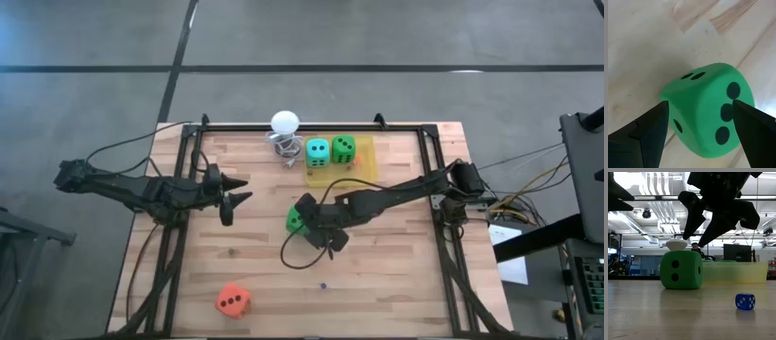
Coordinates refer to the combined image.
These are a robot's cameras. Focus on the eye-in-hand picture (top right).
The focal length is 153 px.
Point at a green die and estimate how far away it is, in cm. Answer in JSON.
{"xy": [704, 114], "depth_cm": 13.0}
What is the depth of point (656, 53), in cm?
19.2
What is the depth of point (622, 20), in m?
0.173
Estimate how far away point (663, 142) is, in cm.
9.0
